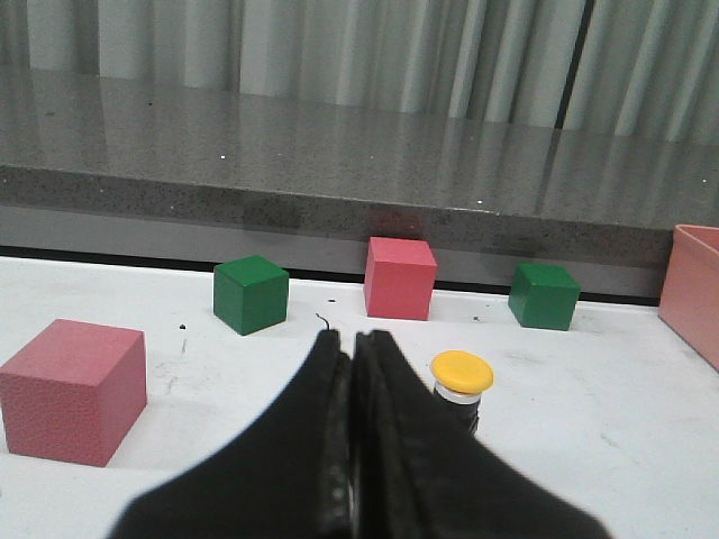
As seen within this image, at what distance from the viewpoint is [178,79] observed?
1131mm

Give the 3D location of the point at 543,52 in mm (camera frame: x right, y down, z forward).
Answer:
(377, -396, 1143)

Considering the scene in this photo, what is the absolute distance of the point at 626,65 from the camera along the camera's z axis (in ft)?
3.819

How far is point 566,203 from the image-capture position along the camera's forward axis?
63.3 cm

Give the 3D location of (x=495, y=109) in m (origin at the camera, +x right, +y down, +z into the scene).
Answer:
(0.288, -0.287, 1.174)

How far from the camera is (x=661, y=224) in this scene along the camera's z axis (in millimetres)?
600

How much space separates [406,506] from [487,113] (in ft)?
3.909

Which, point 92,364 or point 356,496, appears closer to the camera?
point 356,496

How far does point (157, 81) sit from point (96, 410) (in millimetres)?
964

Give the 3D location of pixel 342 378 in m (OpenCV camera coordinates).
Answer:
(-0.003, 0.024, 0.099)

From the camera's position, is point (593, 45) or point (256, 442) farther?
point (593, 45)

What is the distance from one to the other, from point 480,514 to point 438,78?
1.182 metres

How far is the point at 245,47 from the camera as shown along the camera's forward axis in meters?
1.107

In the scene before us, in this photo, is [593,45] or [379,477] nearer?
[379,477]

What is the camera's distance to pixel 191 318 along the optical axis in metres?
0.495

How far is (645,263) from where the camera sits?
60.3 cm

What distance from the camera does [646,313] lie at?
2.004 feet

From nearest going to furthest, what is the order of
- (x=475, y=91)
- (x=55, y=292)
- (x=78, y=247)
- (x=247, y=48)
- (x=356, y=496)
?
1. (x=356, y=496)
2. (x=55, y=292)
3. (x=78, y=247)
4. (x=247, y=48)
5. (x=475, y=91)

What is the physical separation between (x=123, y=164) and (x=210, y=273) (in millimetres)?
145

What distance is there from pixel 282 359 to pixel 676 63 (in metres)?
1.131

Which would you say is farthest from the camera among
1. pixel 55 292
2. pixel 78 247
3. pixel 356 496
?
pixel 78 247

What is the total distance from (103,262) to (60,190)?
0.084 metres

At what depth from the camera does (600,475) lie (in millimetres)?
374
